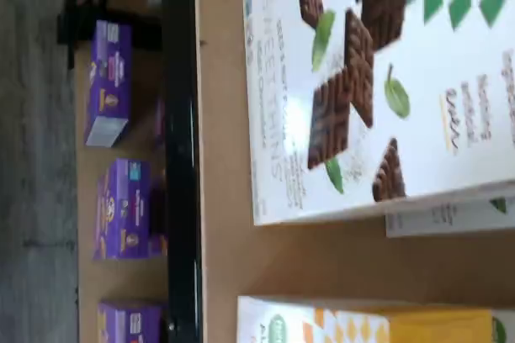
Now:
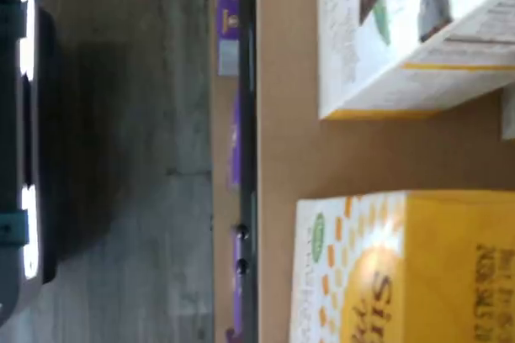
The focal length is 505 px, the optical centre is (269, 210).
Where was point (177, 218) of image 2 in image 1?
[36, 292]
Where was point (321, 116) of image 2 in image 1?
[258, 222]
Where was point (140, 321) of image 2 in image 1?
out of view
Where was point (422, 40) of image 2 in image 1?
[376, 200]
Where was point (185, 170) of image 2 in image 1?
[46, 241]
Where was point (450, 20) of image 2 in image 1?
[404, 195]
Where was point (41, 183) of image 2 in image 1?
out of view
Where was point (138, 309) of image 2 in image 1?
out of view
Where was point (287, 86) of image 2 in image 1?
[228, 198]
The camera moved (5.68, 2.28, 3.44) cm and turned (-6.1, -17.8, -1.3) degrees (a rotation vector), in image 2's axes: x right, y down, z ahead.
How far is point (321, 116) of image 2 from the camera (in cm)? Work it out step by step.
In image 1: (258, 222)
Lens distortion: small
Without the rotation = (258, 222) rotated by (6.1, 17.8, 1.3) degrees = (420, 169)
Parallax in x = 420 - 321 = 99 px
Pixels from centre = 420 - 269 = 151 px
Depth = (focal length · move right - pixels from centre · move ahead) / parallax = (505 · 5.68 - 151 · 3.44) / 99 = (2868.4 - 519.44) / 99 = 2348.96 / 99 = 23.7 cm
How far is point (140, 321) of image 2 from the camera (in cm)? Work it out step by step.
In image 1: out of view, so can't triangulate
Estimated depth ≈ 93.7 cm
